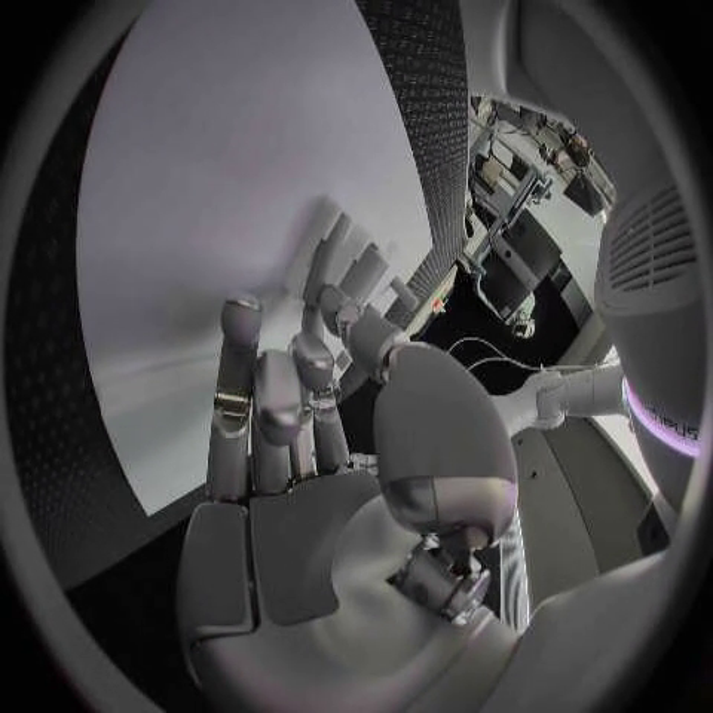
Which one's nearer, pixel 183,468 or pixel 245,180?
pixel 245,180
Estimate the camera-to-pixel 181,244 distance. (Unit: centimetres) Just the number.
6.0
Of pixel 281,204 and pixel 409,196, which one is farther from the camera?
pixel 409,196
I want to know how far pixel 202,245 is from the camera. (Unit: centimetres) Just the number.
6.9
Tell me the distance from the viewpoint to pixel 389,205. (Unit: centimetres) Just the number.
15.3
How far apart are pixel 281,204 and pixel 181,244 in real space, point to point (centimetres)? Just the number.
5.0
